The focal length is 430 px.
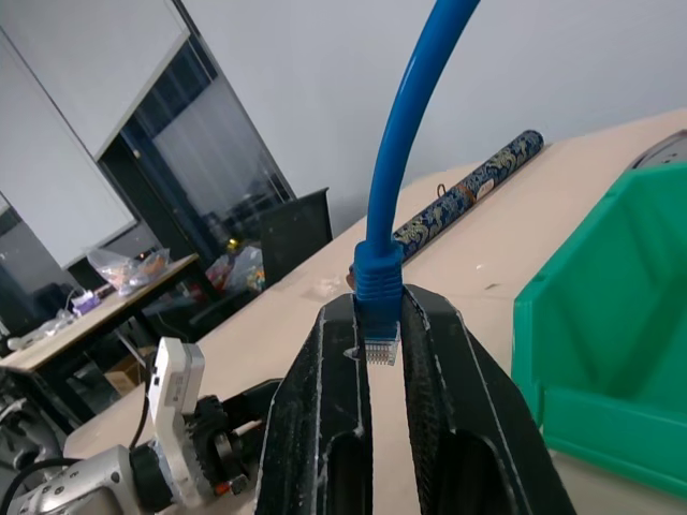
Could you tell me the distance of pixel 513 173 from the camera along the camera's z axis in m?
0.622

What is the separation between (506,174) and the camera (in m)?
0.593

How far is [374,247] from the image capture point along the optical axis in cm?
8.8

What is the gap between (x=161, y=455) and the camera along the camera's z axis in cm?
27.7

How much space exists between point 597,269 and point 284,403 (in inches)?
8.06

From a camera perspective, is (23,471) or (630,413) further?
(23,471)

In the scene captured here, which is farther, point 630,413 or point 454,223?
point 454,223

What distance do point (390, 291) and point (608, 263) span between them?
0.595 feet

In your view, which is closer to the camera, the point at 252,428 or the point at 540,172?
the point at 252,428

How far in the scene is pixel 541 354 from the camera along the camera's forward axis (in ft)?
0.596

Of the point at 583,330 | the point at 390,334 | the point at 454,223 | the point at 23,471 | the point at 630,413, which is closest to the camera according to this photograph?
the point at 390,334

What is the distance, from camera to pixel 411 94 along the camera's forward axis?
0.072 m

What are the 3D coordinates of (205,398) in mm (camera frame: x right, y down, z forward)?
(-95, 102, 304)

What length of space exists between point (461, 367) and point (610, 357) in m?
0.182

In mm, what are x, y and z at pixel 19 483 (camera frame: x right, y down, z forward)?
(-225, 161, 297)

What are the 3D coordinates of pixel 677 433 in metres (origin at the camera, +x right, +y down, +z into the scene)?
(0.108, 0.056, 0.133)

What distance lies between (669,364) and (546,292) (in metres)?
0.084

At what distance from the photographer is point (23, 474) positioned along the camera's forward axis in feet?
0.974

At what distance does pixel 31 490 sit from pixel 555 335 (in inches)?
13.28

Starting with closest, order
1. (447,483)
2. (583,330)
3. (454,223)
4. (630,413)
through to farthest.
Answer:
1. (447,483)
2. (630,413)
3. (583,330)
4. (454,223)

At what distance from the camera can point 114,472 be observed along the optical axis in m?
0.269

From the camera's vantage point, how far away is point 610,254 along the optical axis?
22.1 cm

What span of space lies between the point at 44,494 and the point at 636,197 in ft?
1.340
